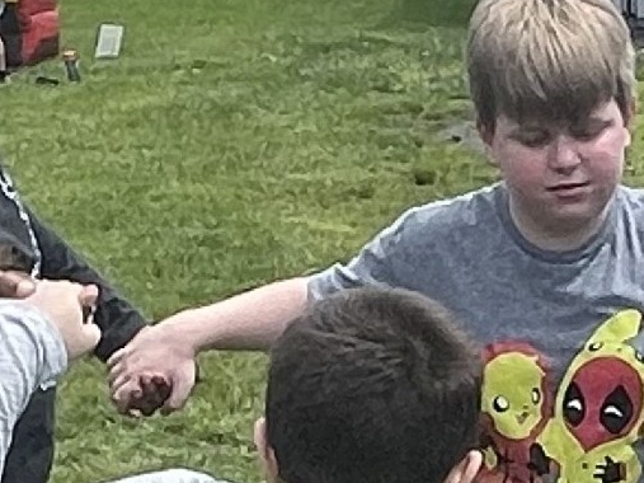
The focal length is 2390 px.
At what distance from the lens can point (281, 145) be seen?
13.2 meters

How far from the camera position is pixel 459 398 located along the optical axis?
2.24 metres

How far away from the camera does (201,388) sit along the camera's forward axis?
747 cm

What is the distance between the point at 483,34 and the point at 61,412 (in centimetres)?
459

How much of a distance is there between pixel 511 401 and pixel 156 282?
6275 mm

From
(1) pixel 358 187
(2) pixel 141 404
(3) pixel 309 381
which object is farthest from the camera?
(1) pixel 358 187

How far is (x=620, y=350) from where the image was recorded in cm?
289

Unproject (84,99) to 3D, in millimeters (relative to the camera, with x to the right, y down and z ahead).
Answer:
(-1568, -945, 16135)

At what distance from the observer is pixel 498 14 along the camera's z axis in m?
2.94

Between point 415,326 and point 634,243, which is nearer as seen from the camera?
point 415,326

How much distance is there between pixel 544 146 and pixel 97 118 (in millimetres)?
12192

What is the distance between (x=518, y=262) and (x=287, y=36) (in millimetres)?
17401

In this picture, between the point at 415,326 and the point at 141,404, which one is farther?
the point at 141,404

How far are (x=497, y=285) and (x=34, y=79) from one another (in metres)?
14.9

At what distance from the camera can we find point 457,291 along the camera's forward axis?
2987 mm

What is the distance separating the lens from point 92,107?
1565cm

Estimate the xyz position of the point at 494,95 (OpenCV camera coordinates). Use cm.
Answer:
(21, -18, 289)

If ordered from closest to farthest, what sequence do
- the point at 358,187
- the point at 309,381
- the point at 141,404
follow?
the point at 309,381 → the point at 141,404 → the point at 358,187

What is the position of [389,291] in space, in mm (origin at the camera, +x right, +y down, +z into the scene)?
(67, 50, 2373)

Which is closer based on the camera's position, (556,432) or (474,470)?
(474,470)

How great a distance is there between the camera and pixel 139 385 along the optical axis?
2.90m

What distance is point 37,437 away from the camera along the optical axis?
10.4 feet

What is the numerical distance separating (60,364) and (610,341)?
74 cm
